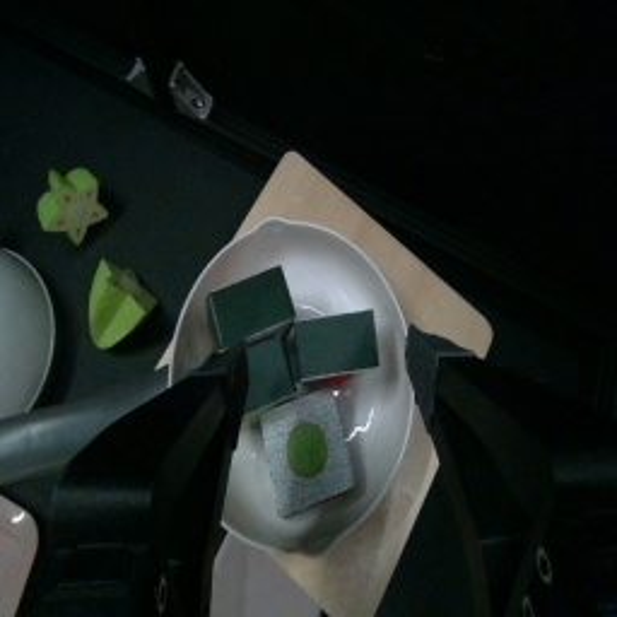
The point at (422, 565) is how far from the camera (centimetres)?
Approximately 36.9 cm.
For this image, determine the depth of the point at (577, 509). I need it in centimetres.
Approximately 7.1 cm.
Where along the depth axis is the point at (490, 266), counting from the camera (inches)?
Approximately 16.3 in.
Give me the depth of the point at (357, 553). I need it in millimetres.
Approximately 291 mm.
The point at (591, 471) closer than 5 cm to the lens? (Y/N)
N.
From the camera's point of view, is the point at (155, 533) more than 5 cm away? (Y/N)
Y.
